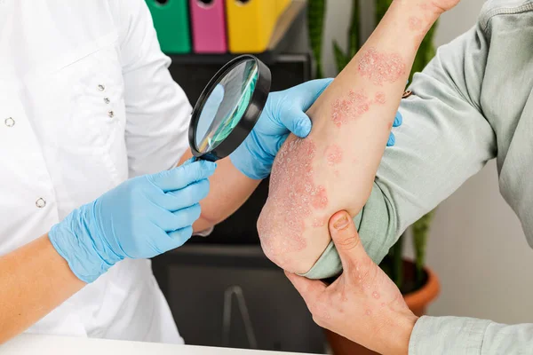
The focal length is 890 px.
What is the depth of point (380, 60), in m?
0.791
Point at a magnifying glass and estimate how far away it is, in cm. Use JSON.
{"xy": [229, 108], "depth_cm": 79.4}
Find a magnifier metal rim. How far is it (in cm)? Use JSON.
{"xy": [246, 116], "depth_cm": 74.6}
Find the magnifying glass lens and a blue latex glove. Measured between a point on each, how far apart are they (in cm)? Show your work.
Magnifying glass lens: at (226, 106), depth ≈ 80.3 cm
Blue latex glove: at (280, 127), depth ≈ 86.9 cm
Offset across the image ≈ 5.2 cm
Depth offset = 86.9 - 80.3 = 6.6 cm
Distance = √(offset across the image² + depth offset²) = √(5.2² + 6.6²) = 8.4 cm
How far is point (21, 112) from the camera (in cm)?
85.4
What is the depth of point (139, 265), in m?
1.015
